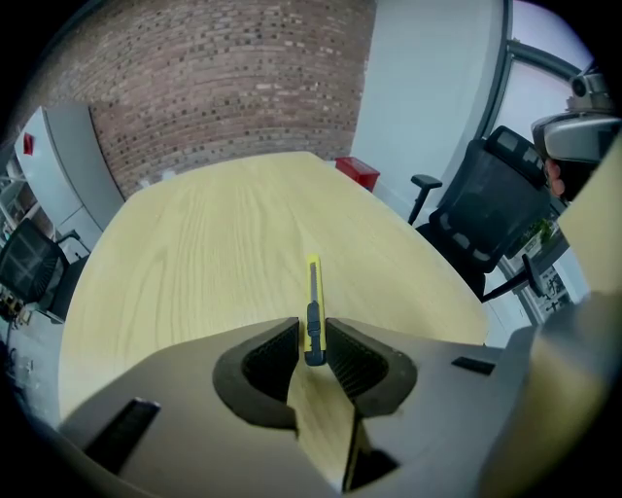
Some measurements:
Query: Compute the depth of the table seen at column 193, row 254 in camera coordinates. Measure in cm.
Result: It's about 15cm away.
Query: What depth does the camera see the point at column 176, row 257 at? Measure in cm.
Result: The camera is 14cm from the point at column 176, row 257.
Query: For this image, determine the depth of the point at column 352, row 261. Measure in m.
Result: About 0.16m.
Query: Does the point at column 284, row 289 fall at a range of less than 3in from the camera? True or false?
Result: false
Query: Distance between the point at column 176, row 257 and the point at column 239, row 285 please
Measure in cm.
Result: approx 10cm
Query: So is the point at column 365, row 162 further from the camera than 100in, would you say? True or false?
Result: false
